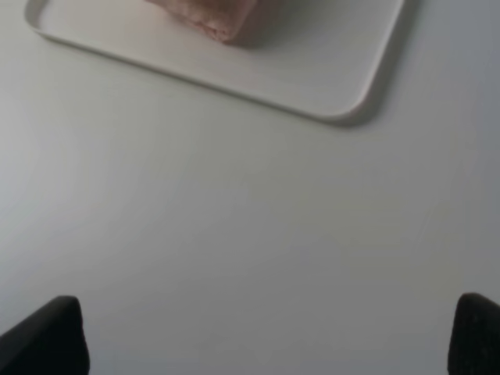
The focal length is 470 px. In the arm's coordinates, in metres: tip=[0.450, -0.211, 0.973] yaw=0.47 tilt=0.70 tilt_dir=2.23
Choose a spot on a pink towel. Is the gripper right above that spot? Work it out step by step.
Pink towel: at (221, 19)
Going straight down, the gripper lands at: (307, 326)
Gap right in the picture ≈ -0.066 m
Gap up in the picture ≈ 0.269 m
Picture right, in the arm's axes = (cos(yaw), sin(yaw)) = (cos(0.47), sin(0.47)) = (0.892, 0.453)
Picture up, in the arm's axes = (-sin(yaw), cos(yaw)) = (-0.453, 0.892)
Move = gap right · picture right + gap up · picture up = -0.066 · (0.892, 0.453) + 0.269 · (-0.453, 0.892) = (-0.181, 0.210) m
Target = tip + move = (0.450, -0.211) + (-0.181, 0.210) = (0.269, -0.001) m
Length of the move = √((-0.181)² + 0.210²) = 0.277 m
Lined up (within 0.02 m)? 0.277 ≥ 0.02, so no
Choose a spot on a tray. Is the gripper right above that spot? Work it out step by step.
Tray: at (311, 66)
Going straight down, the gripper lands at: (307, 326)
Gap right in the picture ≈ 0.013 m
Gap up in the picture ≈ 0.235 m
Picture right, in the arm's axes = (cos(yaw), sin(yaw)) = (cos(0.47), sin(0.47)) = (0.892, 0.453)
Picture up, in the arm's axes = (-sin(yaw), cos(yaw)) = (-0.453, 0.892)
Move = gap right · picture right + gap up · picture up = 0.013 · (0.892, 0.453) + 0.235 · (-0.453, 0.892) = (-0.095, 0.216) m
Target = tip + move = (0.450, -0.211) + (-0.095, 0.216) = (0.355, 0.005) m
Length of the move = √((-0.095)² + 0.216²) = 0.236 m
Lined up (within 0.02 m)? 0.236 ≥ 0.02, so no
